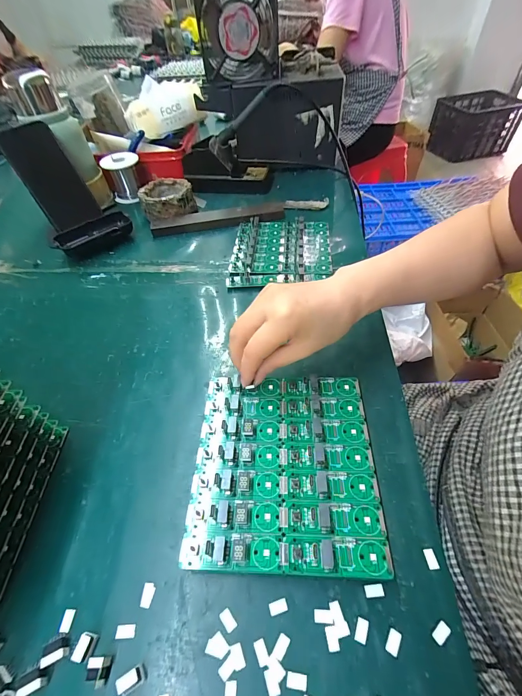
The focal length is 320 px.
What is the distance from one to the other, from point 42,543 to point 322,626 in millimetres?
208

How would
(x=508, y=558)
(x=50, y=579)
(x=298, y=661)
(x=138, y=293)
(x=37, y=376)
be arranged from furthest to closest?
1. (x=138, y=293)
2. (x=37, y=376)
3. (x=50, y=579)
4. (x=298, y=661)
5. (x=508, y=558)

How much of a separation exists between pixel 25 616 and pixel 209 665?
12.7cm

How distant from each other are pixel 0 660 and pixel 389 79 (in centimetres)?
167.0

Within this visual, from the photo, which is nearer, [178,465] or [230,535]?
[230,535]

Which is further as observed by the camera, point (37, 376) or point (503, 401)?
point (37, 376)

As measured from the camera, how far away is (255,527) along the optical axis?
0.726 feet

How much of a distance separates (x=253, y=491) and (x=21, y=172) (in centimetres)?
52.9

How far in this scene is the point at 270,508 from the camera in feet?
0.750

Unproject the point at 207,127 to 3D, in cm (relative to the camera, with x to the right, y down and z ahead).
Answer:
(-12.6, -51.7, 74.2)

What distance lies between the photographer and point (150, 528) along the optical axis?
9.38 inches

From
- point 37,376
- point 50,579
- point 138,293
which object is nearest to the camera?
point 50,579

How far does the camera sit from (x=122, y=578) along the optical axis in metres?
0.220

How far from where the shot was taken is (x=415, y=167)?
2.251 metres

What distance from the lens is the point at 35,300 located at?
0.411 meters

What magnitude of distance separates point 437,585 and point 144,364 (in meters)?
0.307

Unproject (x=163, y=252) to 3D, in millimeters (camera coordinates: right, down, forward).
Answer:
(-144, -140, 466)

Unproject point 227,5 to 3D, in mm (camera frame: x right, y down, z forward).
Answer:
(-48, -486, 447)

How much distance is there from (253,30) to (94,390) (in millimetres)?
561

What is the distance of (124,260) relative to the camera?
0.460m

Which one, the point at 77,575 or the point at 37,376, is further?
the point at 37,376

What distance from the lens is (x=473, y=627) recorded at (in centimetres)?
25.0

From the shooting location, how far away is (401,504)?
9.45 inches
